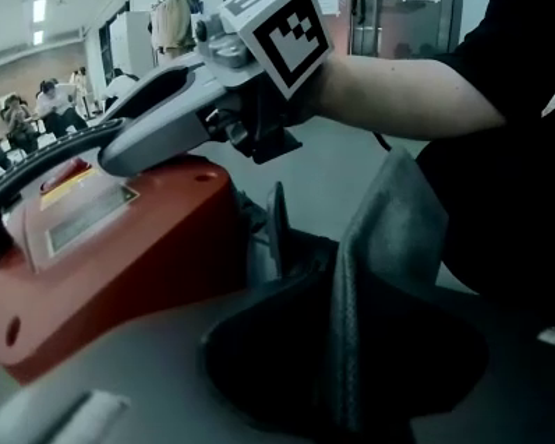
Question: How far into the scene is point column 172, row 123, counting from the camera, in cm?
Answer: Depth: 13.7 centimetres.

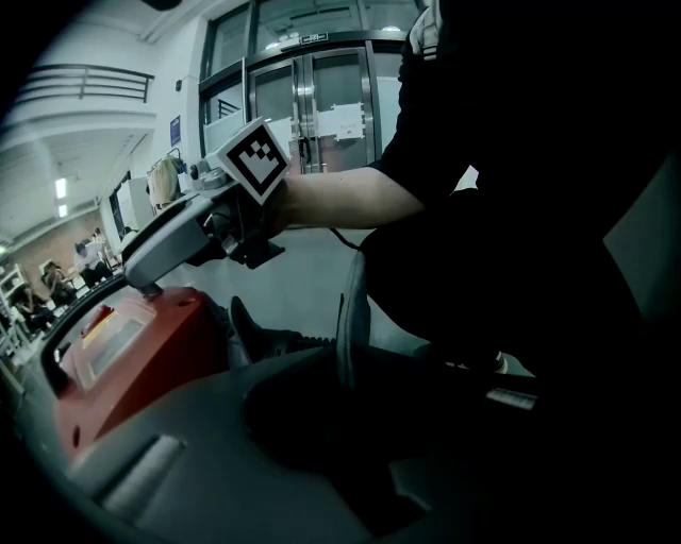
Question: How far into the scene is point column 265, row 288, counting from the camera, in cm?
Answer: Depth: 92.7 centimetres.

